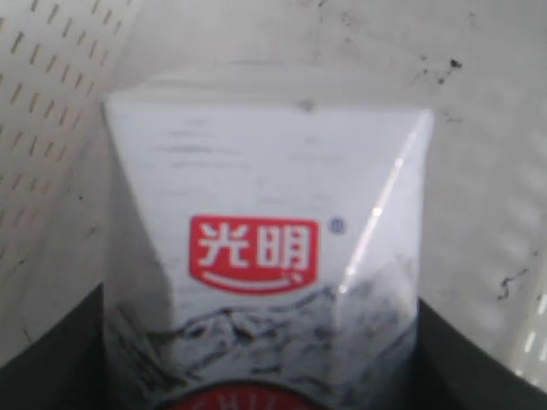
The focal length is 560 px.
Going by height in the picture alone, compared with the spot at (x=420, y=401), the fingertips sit higher.
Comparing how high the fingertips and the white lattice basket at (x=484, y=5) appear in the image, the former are lower.
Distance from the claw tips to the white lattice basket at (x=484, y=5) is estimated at 10 cm.
